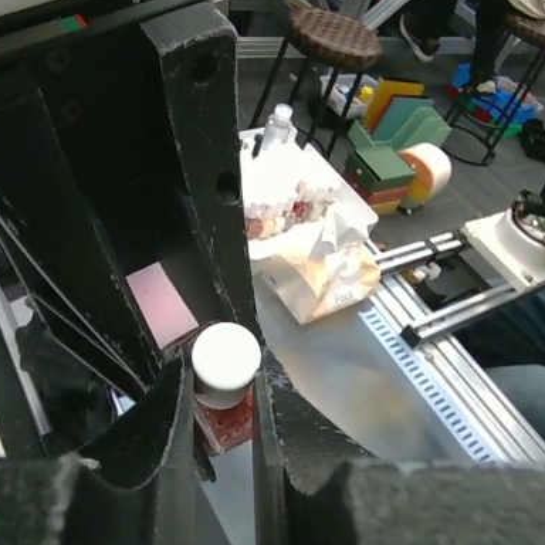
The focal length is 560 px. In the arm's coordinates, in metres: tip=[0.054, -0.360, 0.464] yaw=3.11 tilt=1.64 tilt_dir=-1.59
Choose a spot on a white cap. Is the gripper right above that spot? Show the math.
White cap: pixel (226, 354)
Where the gripper would land: (228, 359)
Error right in the image ≈ -0.005 m
Error up in the image ≈ -0.010 m
Image right, in the arm's axes = (cos(yaw), sin(yaw)) = (cos(3.11), sin(3.11)) = (-1.000, 0.032)
Image up, in the arm's axes = (-sin(yaw), cos(yaw)) = (-0.032, -1.000)
Move = error right × image right + error up × image up = -0.005 × (-1.000, 0.032) + (-0.010) × (-0.032, -1.000) = (0.005, 0.010) m
Goal = tip + move = (0.054, -0.360) + (0.005, 0.010) = (0.059, -0.350) m
Length of the move = √(0.005² + 0.010²) = 0.011 m
Lined up (within 0.02 m)? 0.011 < 0.02, so yes
